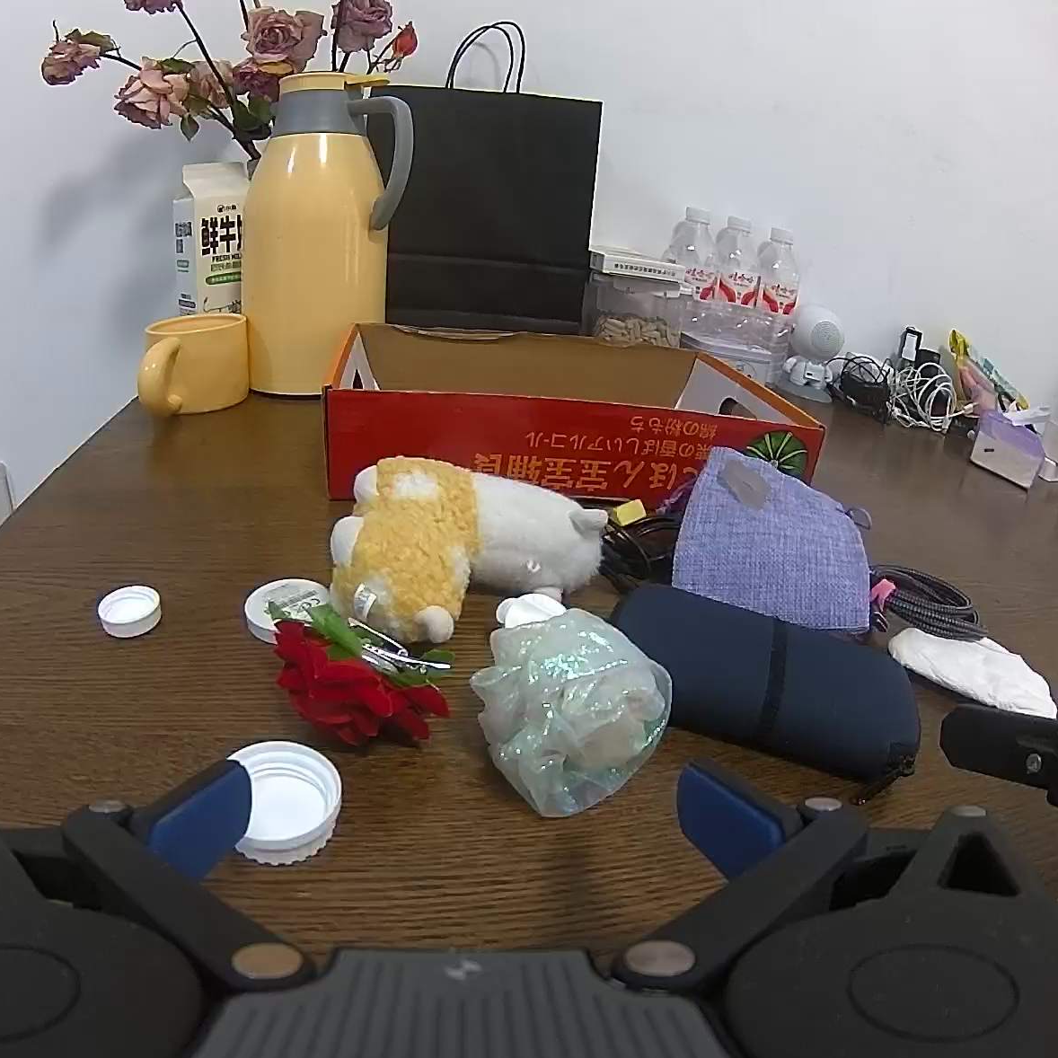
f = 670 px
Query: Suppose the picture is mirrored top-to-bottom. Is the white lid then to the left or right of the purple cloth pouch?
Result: left
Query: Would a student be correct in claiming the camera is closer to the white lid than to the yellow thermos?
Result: yes
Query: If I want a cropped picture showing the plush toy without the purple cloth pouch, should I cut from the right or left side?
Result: right
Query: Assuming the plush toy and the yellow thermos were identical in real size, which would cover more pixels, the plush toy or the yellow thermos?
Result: the plush toy
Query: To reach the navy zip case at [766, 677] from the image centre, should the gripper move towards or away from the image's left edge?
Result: away from
